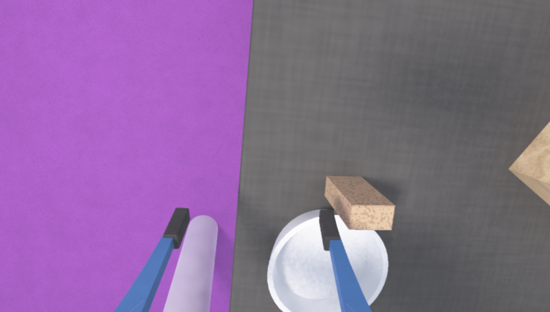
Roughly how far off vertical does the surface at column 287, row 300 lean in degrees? 13
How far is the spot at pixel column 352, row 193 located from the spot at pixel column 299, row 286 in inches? 3
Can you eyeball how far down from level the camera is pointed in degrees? 75
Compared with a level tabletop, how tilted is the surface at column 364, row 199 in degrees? 90
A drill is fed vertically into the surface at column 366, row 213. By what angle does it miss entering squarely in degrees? 0
